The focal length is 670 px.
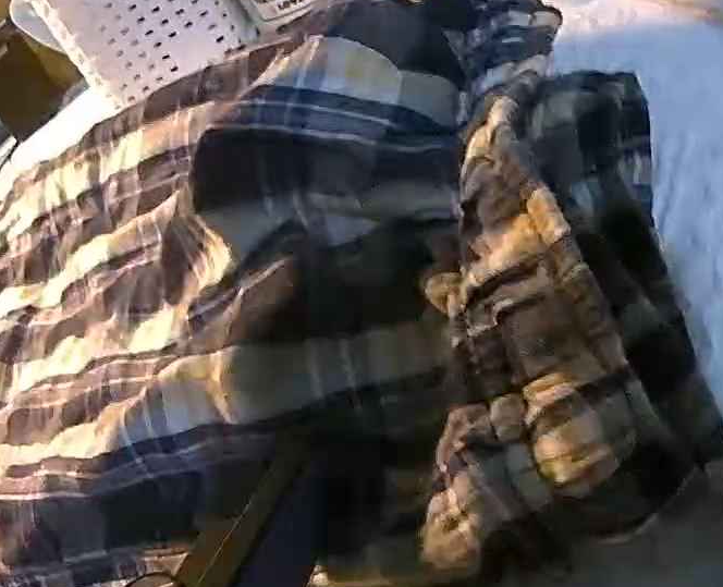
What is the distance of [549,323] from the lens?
10.7cm

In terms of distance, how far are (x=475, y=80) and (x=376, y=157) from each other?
33mm

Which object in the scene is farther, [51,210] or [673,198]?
[51,210]

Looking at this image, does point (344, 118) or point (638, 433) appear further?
point (344, 118)

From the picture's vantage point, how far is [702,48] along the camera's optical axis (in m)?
0.184

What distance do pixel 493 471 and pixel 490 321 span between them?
2.6cm

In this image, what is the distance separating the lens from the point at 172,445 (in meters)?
0.137

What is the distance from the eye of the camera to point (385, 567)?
11.6 cm

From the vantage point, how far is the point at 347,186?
14.2 cm

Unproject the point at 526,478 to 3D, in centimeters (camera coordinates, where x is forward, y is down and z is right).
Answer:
(10.1, 3.0, 2.5)

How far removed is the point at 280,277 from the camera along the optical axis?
13.5 centimetres

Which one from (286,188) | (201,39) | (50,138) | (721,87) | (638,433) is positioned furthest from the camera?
(50,138)

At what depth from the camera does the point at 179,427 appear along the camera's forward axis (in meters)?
0.136

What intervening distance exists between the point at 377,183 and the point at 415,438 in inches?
2.13

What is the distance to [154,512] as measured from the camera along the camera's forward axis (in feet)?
0.455

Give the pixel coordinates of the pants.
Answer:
(188,279)

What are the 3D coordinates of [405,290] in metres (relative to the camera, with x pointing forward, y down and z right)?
(0.134, -0.001, 0.009)

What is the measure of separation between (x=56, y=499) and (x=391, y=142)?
116mm
